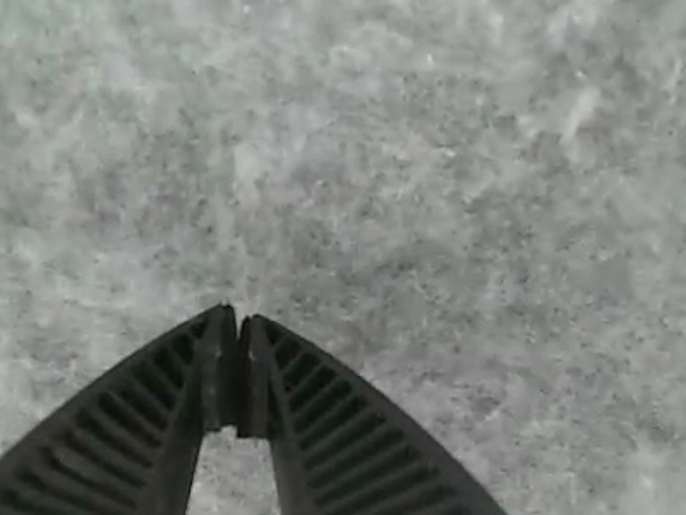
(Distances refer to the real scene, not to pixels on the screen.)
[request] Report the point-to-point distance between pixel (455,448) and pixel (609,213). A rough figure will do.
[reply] 5 cm
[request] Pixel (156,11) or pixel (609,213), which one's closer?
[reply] pixel (156,11)
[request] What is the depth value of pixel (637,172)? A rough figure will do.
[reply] 15 cm
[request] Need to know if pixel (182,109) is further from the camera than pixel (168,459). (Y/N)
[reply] Y
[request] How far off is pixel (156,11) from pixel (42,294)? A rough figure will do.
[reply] 5 cm
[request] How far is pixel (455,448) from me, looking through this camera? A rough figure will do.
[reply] 16 cm
